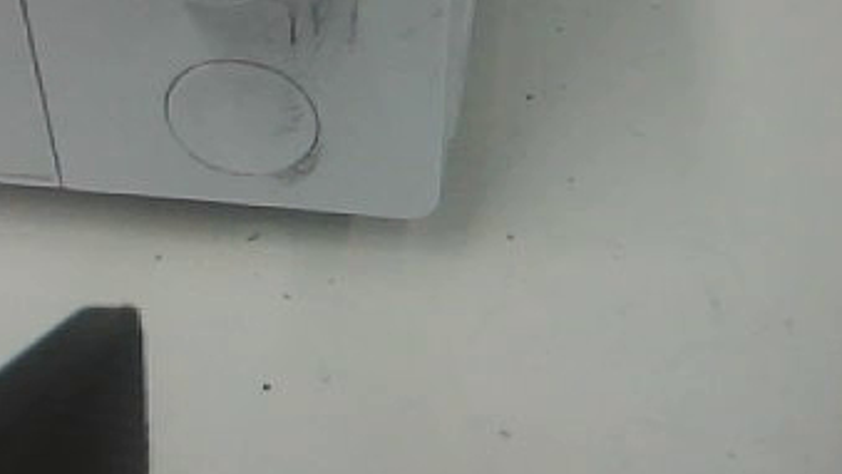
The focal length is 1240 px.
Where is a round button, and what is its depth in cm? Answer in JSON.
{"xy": [239, 115], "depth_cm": 28.9}
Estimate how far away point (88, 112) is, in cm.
29.2
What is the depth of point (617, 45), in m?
0.404
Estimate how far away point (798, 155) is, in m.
0.367
